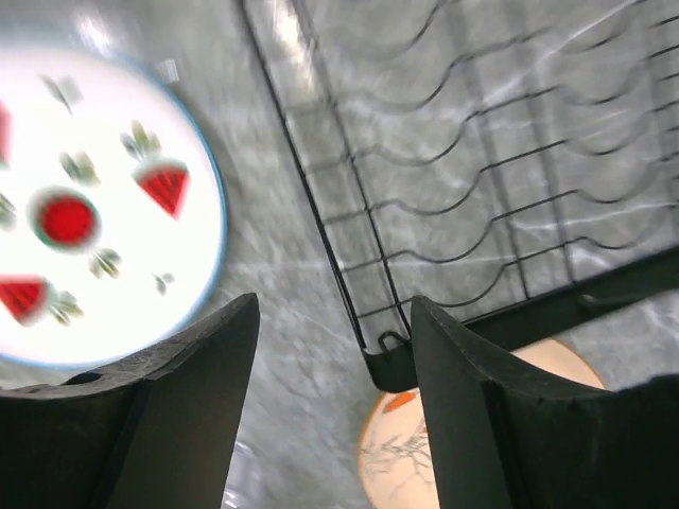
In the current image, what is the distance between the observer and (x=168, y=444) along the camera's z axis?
7.6 cm

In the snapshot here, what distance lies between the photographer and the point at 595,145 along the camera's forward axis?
308mm

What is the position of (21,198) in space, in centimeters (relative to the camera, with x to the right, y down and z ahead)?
(-20.6, -3.4, 26.1)

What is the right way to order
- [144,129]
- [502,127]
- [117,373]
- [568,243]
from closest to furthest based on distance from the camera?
[117,373] → [144,129] → [502,127] → [568,243]

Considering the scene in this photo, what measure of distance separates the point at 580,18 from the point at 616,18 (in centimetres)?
2.7

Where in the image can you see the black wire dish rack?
(390,370)

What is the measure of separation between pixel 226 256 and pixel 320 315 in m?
0.081

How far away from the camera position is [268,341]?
31.1cm

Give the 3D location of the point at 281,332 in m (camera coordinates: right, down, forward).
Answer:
(-0.049, 0.060, 0.310)

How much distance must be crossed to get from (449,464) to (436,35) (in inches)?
10.61

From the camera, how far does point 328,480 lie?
13.56 inches

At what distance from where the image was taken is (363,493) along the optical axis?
0.351m

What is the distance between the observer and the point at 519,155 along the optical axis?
0.989ft

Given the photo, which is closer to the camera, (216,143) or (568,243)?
(216,143)

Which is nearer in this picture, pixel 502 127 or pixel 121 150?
pixel 121 150

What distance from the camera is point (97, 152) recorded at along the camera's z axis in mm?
260

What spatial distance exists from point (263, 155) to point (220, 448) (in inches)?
8.30

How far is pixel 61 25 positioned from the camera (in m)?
0.249
